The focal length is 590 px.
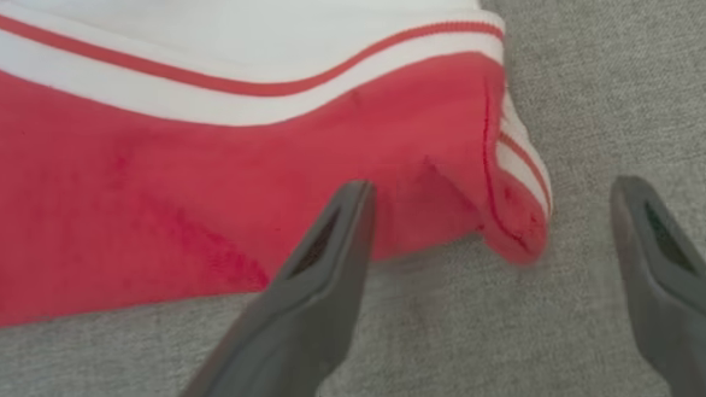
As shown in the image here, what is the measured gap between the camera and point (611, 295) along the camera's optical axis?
0.120 meters

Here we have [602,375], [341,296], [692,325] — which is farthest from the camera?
[602,375]

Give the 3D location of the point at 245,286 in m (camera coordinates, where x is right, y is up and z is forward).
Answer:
(-0.024, -0.020, 0.147)

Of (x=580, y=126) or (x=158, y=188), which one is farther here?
(x=158, y=188)

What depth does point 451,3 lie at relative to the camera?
0.143 m

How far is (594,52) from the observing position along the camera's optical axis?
0.462ft

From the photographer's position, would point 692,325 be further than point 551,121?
No

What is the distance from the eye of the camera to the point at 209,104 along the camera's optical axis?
165mm

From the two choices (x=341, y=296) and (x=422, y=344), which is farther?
(x=422, y=344)

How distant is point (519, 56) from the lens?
14.7 cm

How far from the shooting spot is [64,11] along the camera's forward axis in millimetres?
182

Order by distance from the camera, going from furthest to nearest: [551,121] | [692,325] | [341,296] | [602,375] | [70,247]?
[70,247], [551,121], [602,375], [341,296], [692,325]

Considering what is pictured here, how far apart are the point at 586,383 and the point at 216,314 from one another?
0.085m

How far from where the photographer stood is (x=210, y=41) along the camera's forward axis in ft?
0.561

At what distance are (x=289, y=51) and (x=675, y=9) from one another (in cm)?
10.2

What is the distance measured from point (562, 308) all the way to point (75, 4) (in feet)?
0.501

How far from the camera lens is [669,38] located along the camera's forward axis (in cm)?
13.6

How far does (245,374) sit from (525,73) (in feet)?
0.339

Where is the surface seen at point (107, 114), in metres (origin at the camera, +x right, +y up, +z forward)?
(-0.061, 0.022, 0.172)

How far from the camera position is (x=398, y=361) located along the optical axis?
131 mm

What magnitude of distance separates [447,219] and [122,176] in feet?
0.282

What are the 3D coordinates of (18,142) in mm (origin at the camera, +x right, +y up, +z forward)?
(-82, 14, 174)
